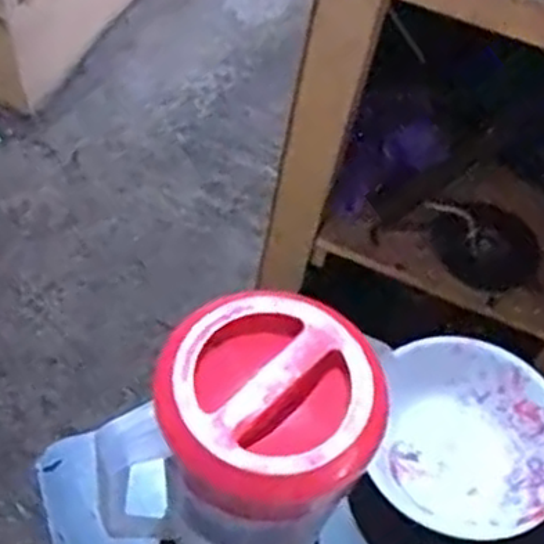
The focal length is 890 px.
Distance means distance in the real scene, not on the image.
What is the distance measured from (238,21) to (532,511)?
1.545 metres

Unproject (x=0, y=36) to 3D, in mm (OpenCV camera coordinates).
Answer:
(-550, -478, 1763)

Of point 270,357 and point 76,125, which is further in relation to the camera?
point 76,125

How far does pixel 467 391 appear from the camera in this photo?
739mm

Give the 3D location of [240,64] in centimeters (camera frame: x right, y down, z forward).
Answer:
(-7.4, -45.1, 195.7)

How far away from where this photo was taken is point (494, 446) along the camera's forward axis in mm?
730

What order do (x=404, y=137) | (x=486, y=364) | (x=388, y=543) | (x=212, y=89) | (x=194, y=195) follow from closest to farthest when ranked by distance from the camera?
(x=388, y=543) → (x=486, y=364) → (x=404, y=137) → (x=194, y=195) → (x=212, y=89)

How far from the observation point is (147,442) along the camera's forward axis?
488mm

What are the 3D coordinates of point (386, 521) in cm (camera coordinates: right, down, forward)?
(8.2, 18.2, 66.5)

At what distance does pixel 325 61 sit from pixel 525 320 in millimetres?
340

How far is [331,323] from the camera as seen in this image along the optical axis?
1.697ft

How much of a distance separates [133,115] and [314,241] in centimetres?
106.8

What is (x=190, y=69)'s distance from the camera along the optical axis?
1940mm

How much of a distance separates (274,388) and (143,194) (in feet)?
4.176

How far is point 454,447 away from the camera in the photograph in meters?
0.740

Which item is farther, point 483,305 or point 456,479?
point 483,305

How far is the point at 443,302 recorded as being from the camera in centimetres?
90.2

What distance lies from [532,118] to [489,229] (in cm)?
11.2

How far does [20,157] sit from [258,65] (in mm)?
554

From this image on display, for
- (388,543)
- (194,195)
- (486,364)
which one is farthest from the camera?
(194,195)

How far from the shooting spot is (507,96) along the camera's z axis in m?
0.794

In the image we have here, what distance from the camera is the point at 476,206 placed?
0.856 m

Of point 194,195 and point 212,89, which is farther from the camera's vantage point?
point 212,89
